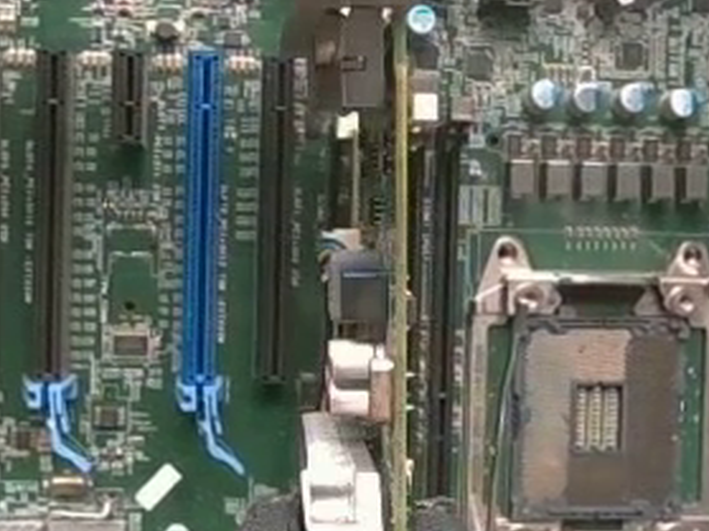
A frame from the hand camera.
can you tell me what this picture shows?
it's a close view of a green computer circuit board with expansion slots on the left, an upright card in the middle and a metal-framed processor socket on the right.
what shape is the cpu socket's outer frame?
it's roughly square.
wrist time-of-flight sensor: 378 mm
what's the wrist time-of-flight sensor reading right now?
it's reading 378 mm.
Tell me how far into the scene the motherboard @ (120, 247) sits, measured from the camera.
Estimated at 27.5 cm.
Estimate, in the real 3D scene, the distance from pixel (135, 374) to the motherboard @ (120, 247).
Straight line: 3.6 cm.
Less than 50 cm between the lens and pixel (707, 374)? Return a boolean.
True
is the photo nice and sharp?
no, it's a bit blurry and the fine details and printed text are hard to make out.
